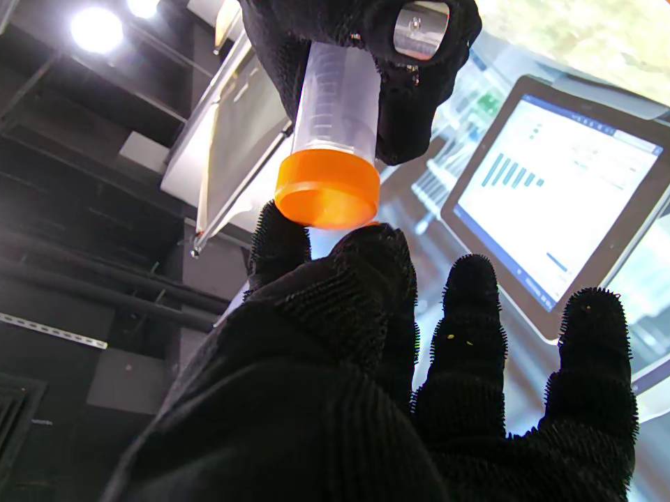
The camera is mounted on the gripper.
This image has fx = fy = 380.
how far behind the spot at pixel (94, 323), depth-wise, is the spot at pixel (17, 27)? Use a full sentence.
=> The front-to-back separation from the spot at pixel (94, 323) back to the spot at pixel (17, 27) is 4.2 feet.
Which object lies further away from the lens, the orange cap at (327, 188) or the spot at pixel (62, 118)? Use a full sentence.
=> From the camera's viewpoint, the farther of the orange cap at (327, 188) and the spot at pixel (62, 118) is the spot at pixel (62, 118).
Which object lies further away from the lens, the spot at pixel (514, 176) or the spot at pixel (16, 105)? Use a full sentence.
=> When the spot at pixel (514, 176) and the spot at pixel (16, 105) are compared by camera distance, the farther is the spot at pixel (16, 105).
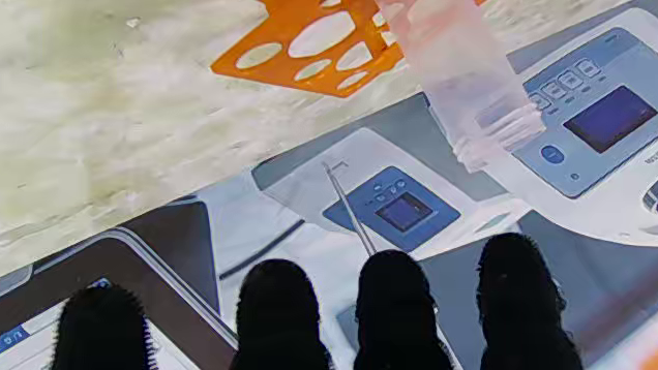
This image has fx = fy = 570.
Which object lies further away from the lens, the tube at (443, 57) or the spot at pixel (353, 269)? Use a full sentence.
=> From the camera's viewpoint, the farther of the tube at (443, 57) and the spot at pixel (353, 269) is the spot at pixel (353, 269).
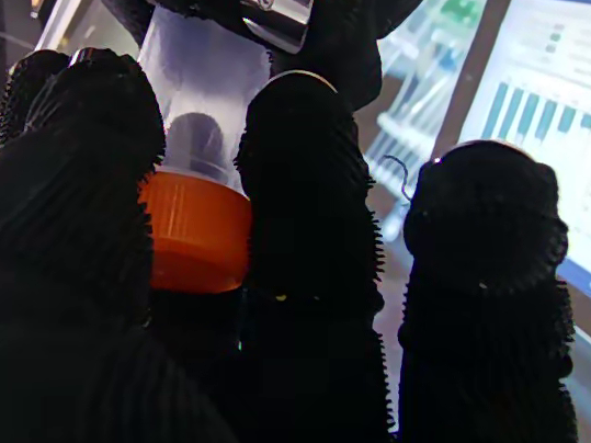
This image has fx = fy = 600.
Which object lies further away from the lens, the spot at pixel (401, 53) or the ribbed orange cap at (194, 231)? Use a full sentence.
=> From the camera's viewpoint, the farther of the spot at pixel (401, 53) and the ribbed orange cap at (194, 231) is the spot at pixel (401, 53).
